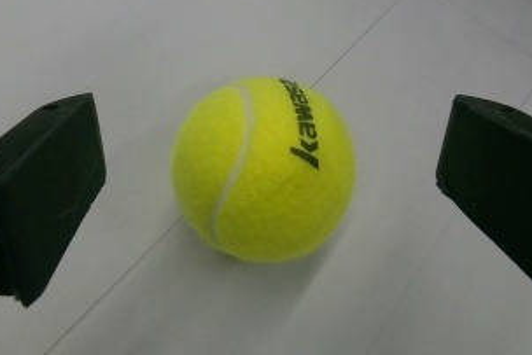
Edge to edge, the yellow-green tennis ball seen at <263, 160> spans 2.4 in.
